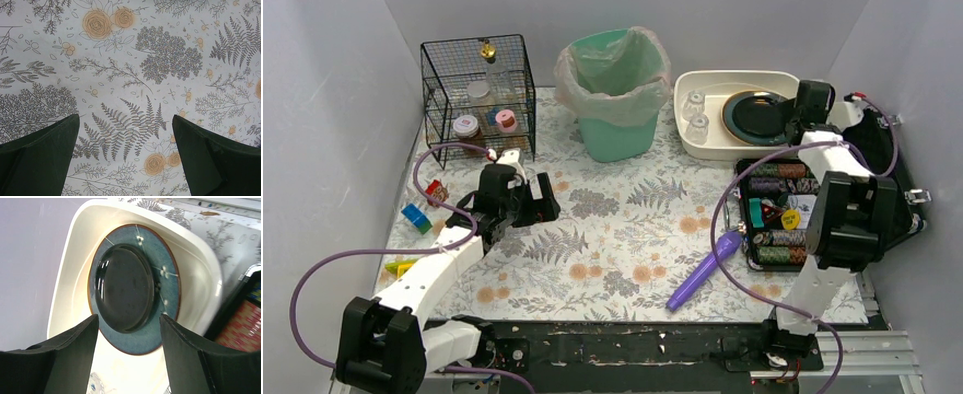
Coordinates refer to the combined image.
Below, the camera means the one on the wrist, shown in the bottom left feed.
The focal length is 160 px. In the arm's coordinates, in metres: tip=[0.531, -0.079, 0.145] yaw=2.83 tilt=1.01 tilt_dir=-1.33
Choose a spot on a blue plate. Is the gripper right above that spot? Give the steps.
Blue plate: pixel (167, 292)
Spot straight below the gripper: (170, 309)
Error right in the image ≈ -0.006 m
Error up in the image ≈ 0.022 m
Image right, in the arm's axes = (cos(yaw), sin(yaw)) = (cos(2.83), sin(2.83)) = (-0.952, 0.307)
Image up, in the arm's axes = (-sin(yaw), cos(yaw)) = (-0.307, -0.952)
Move = error right * image right + error up * image up = -0.006 * (-0.952, 0.307) + 0.022 * (-0.307, -0.952) = (-0.001, -0.023) m
New position = tip + move = (0.531, -0.079) + (-0.001, -0.023) = (0.530, -0.102) m
Length of the move = sqrt((-0.001)^2 + (-0.023)^2) = 0.023 m
Lined up (within 0.02 m)? 0.023 >= 0.02, so no
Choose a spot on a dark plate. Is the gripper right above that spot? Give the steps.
Dark plate: pixel (124, 285)
Spot straight below the gripper: (170, 309)
Error right in the image ≈ -0.089 m
Error up in the image ≈ 0.031 m
Image right, in the arm's axes = (cos(yaw), sin(yaw)) = (cos(2.83), sin(2.83)) = (-0.952, 0.307)
Image up, in the arm's axes = (-sin(yaw), cos(yaw)) = (-0.307, -0.952)
Move = error right * image right + error up * image up = -0.089 * (-0.952, 0.307) + 0.031 * (-0.307, -0.952) = (0.075, -0.057) m
New position = tip + move = (0.531, -0.079) + (0.075, -0.057) = (0.606, -0.136) m
Length of the move = sqrt(0.075^2 + (-0.057)^2) = 0.094 m
Lined up (within 0.02 m)? 0.094 >= 0.02, so no
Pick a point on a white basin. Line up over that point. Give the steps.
White basin: pixel (195, 259)
Spot straight below the gripper: (170, 309)
Error right in the image ≈ 0.022 m
Error up in the image ≈ 0.067 m
Image right, in the arm's axes = (cos(yaw), sin(yaw)) = (cos(2.83), sin(2.83)) = (-0.952, 0.307)
Image up, in the arm's axes = (-sin(yaw), cos(yaw)) = (-0.307, -0.952)
Move = error right * image right + error up * image up = 0.022 * (-0.952, 0.307) + 0.067 * (-0.307, -0.952) = (-0.042, -0.057) m
New position = tip + move = (0.531, -0.079) + (-0.042, -0.057) = (0.489, -0.136) m
Length of the move = sqrt((-0.042)^2 + (-0.057)^2) = 0.071 m
Lined up before the move (within 0.02 m)? 0.071 >= 0.02, so no
